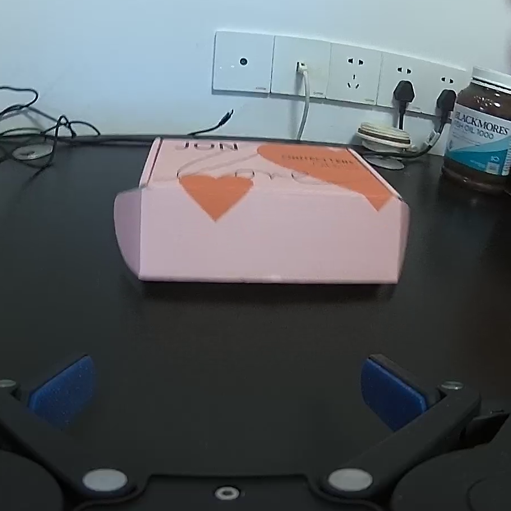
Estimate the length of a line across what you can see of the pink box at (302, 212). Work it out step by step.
Actual span: about 20.1 cm
Endpoints: (114, 209), (409, 215)
Span in the image = sqrt((409 - 114)^2 + (215 - 209)^2) = 295 px
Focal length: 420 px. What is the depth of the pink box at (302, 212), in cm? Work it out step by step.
Depth = focal length * actual span / span in the image = 420 * 20.1 / 295 = 28.6 cm
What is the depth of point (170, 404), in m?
0.184
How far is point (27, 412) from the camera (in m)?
0.079
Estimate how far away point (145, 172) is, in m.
0.275
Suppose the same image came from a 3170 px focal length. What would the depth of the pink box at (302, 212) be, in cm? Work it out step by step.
Depth = focal length * actual span / span in the image = 3170 * 20.1 / 295 = 216.0 cm
